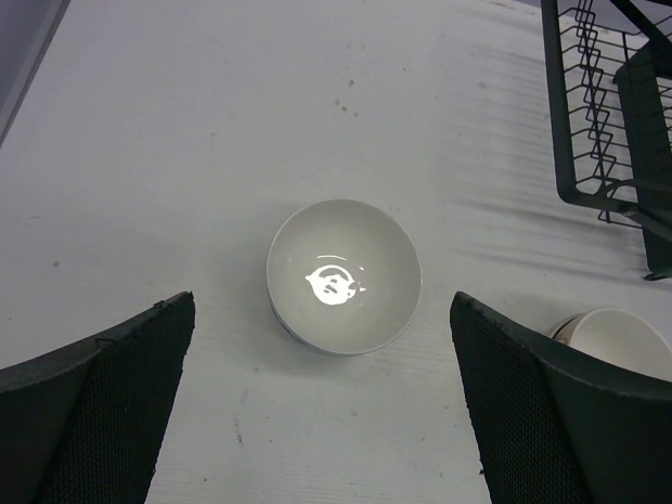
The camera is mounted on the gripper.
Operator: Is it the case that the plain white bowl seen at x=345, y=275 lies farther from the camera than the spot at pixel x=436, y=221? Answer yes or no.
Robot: no
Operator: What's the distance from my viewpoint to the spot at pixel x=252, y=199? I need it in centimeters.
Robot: Its depth is about 40.9 cm.
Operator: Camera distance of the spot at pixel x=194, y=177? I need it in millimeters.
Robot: I'd estimate 407 mm.
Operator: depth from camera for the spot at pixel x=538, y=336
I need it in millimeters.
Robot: Close to 99 mm.
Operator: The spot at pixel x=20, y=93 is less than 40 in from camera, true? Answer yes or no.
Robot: yes
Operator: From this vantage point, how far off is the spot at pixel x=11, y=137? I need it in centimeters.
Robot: Around 38.9 cm.
